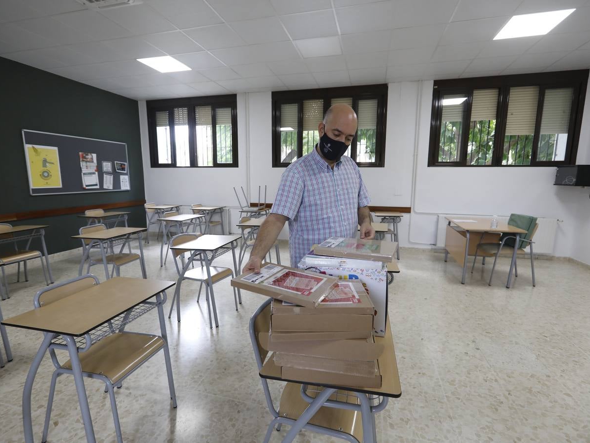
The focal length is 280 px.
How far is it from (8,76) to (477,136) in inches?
306

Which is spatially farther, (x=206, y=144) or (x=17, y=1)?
(x=206, y=144)

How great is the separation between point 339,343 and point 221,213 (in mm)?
6135

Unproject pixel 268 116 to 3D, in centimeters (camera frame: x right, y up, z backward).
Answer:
(-58, 227, -606)

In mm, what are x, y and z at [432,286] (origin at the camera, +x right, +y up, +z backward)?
(1784, -839, -3696)

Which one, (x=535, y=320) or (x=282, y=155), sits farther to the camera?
(x=282, y=155)

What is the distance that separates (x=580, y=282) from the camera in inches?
153

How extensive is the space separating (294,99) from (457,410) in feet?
18.6

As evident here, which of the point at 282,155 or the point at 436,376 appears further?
the point at 282,155

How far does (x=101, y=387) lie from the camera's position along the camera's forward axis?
184cm

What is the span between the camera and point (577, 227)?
16.0 ft

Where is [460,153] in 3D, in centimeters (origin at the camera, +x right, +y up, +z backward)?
(307, 126, -530)

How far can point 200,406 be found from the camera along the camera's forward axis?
5.62ft

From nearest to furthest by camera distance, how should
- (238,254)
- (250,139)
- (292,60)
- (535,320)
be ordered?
1. (535,320)
2. (292,60)
3. (238,254)
4. (250,139)

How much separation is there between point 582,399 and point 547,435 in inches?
20.4

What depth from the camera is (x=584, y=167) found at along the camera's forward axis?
4.32 meters

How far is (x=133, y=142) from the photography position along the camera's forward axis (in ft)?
21.6

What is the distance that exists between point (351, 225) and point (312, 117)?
4.70m

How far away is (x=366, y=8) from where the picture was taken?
301cm

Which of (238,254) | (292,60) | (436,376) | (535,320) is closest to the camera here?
(436,376)

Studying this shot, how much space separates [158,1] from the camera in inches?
113

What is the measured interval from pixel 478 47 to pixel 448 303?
3.45 meters

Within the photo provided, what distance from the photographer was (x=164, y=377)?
196 centimetres
